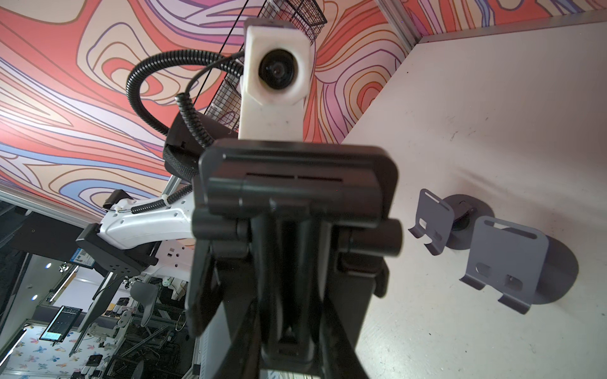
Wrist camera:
Along the camera's viewing axis, pixel x=440, y=264 is 33.4cm out.
Seen from the camera, of pixel x=332, y=321 and pixel x=99, y=42 the further one is pixel x=99, y=42.
From the lens, pixel x=368, y=50 is about 66.4cm away.
From where the picture was taken, pixel x=355, y=125 is about 68.9cm away.
The depth of pixel x=108, y=241 is 32.0cm.
Pixel x=452, y=268 lies at roughly 31.9cm from the camera.
A string stretched from pixel x=108, y=241 to pixel x=99, y=42 would measure 48.7cm.
